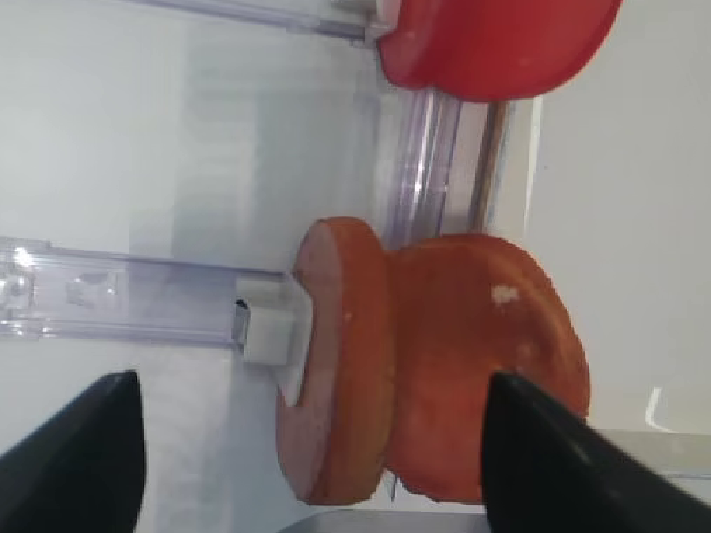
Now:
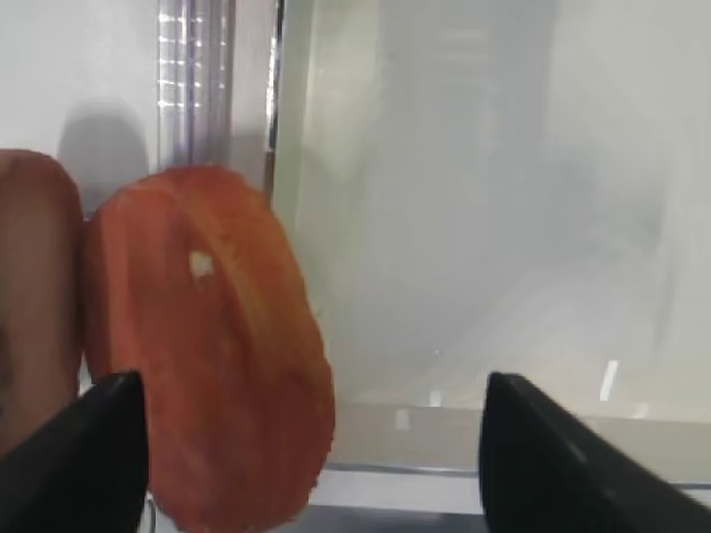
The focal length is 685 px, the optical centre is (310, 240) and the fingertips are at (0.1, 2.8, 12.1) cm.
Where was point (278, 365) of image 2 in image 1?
[573, 360]
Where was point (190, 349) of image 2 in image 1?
[485, 355]
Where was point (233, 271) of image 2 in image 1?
[537, 297]
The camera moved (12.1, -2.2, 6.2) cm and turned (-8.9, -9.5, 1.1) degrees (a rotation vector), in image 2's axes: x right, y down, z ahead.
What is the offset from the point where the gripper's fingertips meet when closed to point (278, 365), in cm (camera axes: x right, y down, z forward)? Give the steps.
Same point in image 1: (573, 360)
Lens distortion: small
Corrected for the turn = (573, 360) rotated by (8.9, 9.5, -1.1) degrees = (710, 251)
Shift in x = 710 - 278 = 432 px
Pixels from centre = 710 - 310 = 400 px
Depth = (focal length * move right - pixels from centre * move ahead) / shift = (685 * 12.1 - 400 * 6.2) / 432 = (8288.5 - 2480) / 432 = 5808.5 / 432 = 13.4 cm
Right of the camera = (x - centre x) * depth / focal length = (278 - 310) * 13.4 / 685 = -0.6 cm
Down from the camera = (y - centre y) * depth / focal length = (365 - 240) * 13.4 / 685 = 2.4 cm
From the fingertips = (right, down, depth) - fingertips = (-0.6, 2.4, 13.4) - (0.1, 2.8, 12.1) = (-0.7, -0.4, 1.3) cm
Between the fingers? maybe
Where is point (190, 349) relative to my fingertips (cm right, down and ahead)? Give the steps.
Same point in image 1: (485, 355)
Lens distortion: small
Corrected for the turn = (485, 355) rotated by (8.9, 9.5, -1.1) degrees = (611, 246)
Shift in x = 611 - 190 = 421 px
Pixels from centre = 611 - 310 = 301 px
Depth = (focal length * move right - pixels from centre * move ahead) / shift = (685 * 12.1 - 301 * 6.2) / 421 = (8288.5 - 1866.2) / 421 = 6422.3 / 421 = 15.3 cm
Right of the camera = (x - centre x) * depth / focal length = (190 - 310) * 15.3 / 685 = -2.7 cm
Down from the camera = (y - centre y) * depth / focal length = (349 - 240) * 15.3 / 685 = 2.4 cm
From the fingertips = (right, down, depth) - fingertips = (-2.7, 2.4, 15.3) - (0.1, 2.8, 12.1) = (-2.8, -0.4, 3.2) cm
Between the fingers? no
